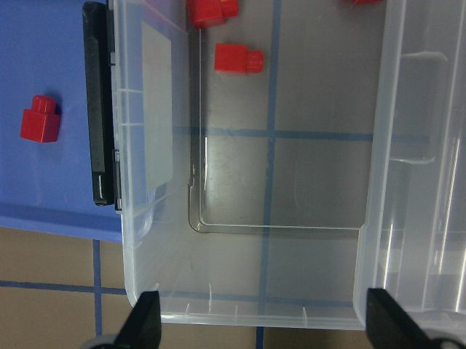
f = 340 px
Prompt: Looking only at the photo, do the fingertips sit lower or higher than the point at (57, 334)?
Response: higher

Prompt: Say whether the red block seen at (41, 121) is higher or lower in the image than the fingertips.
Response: higher

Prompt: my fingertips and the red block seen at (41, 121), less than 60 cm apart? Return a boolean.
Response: true

